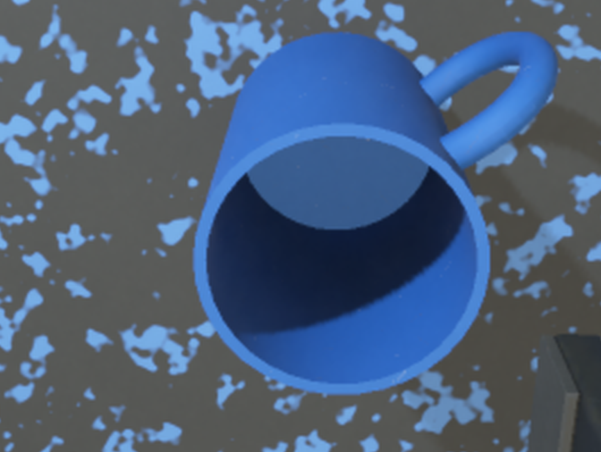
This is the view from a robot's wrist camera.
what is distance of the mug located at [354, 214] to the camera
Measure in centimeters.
33.5
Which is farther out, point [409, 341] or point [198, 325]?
point [198, 325]
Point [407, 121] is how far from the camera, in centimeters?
23.7
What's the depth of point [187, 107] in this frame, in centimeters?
32.5
